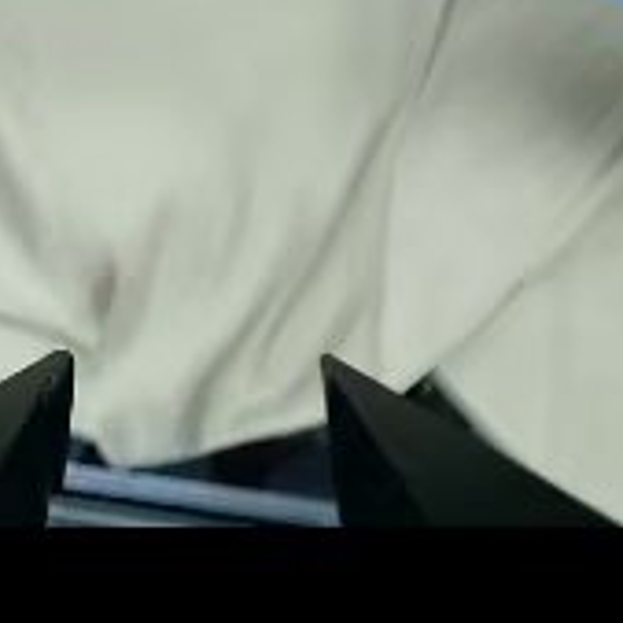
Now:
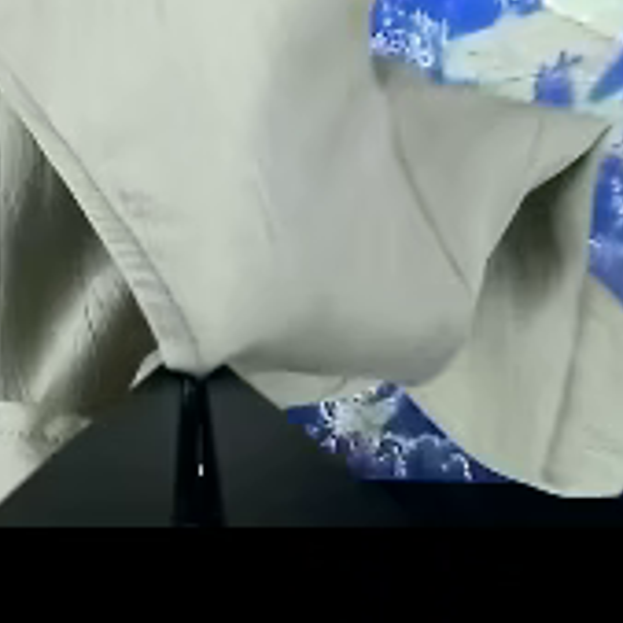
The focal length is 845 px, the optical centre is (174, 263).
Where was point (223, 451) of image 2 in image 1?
on the gripper
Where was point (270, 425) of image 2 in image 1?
on the gripper
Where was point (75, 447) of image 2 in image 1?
on the gripper
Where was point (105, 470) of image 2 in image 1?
on the gripper
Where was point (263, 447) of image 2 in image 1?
on the gripper
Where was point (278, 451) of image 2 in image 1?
on the gripper
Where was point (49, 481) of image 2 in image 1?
on the gripper
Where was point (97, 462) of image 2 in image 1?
on the gripper
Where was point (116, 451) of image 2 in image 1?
on the gripper
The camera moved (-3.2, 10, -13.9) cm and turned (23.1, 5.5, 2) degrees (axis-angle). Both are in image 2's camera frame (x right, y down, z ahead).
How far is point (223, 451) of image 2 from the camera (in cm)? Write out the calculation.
In image 1: it moves with the camera, so can't triangulate
Depth by eye ≈ 12.0 cm
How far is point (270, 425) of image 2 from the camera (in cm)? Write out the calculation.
In image 1: it moves with the camera, so can't triangulate
Depth by eye ≈ 12.7 cm
